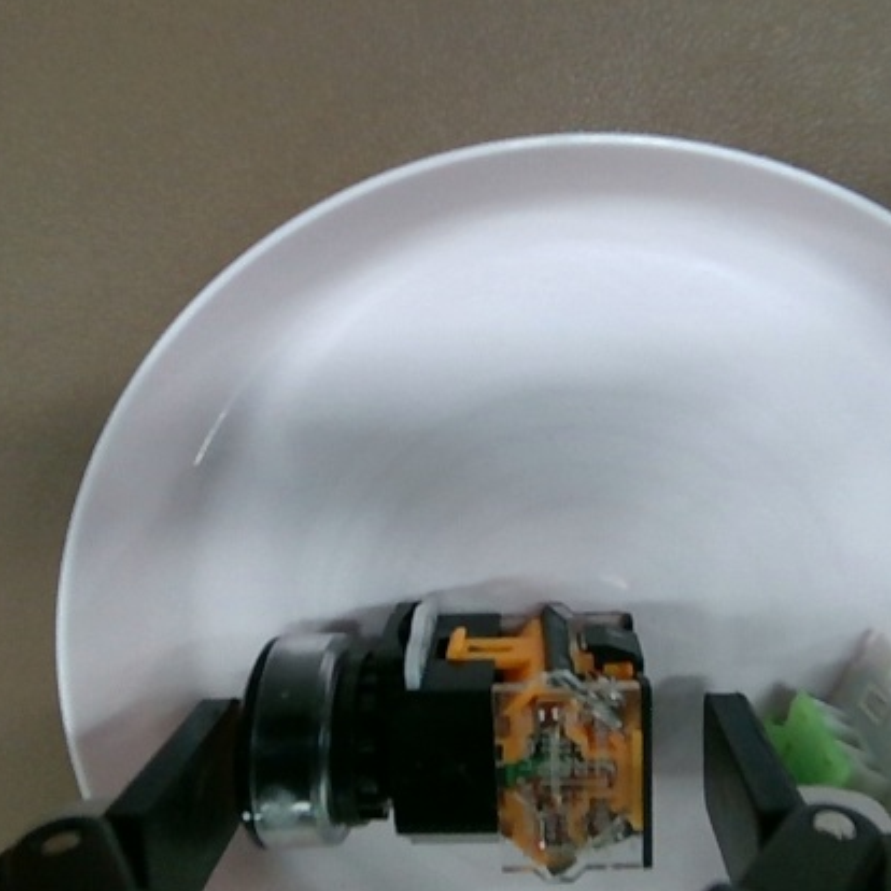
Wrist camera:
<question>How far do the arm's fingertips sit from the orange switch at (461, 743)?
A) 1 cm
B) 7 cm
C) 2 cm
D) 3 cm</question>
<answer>D) 3 cm</answer>
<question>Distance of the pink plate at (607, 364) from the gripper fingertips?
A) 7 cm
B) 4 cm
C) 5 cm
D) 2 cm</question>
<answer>A) 7 cm</answer>
